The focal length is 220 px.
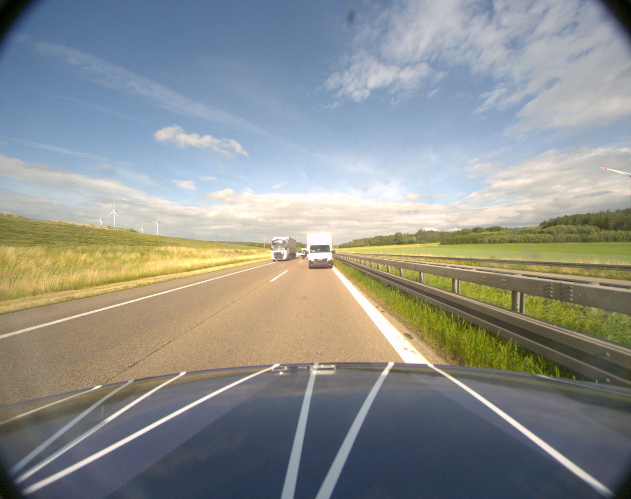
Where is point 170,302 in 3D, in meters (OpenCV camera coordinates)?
(-5.21, 1.78, 7.87)

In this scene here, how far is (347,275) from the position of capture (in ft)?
43.6

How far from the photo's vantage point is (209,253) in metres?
48.7

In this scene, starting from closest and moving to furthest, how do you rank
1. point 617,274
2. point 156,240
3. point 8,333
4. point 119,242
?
1. point 8,333
2. point 617,274
3. point 119,242
4. point 156,240

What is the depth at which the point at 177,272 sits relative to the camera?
1965 centimetres

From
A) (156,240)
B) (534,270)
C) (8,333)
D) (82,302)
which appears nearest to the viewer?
(8,333)

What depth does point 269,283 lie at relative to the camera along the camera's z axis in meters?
11.4

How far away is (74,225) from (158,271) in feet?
238

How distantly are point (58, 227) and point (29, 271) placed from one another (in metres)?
50.4

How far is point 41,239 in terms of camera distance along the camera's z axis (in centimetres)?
3085

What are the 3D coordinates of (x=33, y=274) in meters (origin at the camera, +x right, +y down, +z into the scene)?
(-17.56, 1.40, 13.74)

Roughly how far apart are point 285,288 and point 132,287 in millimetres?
8491

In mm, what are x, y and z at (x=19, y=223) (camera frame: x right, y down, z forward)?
(-60516, -5868, 45154)

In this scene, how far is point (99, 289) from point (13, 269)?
920cm

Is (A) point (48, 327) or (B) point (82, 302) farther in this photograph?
(B) point (82, 302)

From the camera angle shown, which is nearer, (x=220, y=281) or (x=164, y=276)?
(x=220, y=281)

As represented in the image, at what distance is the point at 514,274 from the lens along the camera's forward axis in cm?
1440

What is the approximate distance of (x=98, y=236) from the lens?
154 feet

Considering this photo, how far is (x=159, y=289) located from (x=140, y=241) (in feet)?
182

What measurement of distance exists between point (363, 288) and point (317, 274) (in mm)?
6278

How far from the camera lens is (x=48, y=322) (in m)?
5.95

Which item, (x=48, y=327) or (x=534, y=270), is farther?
(x=534, y=270)

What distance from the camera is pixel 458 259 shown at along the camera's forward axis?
83.4 feet
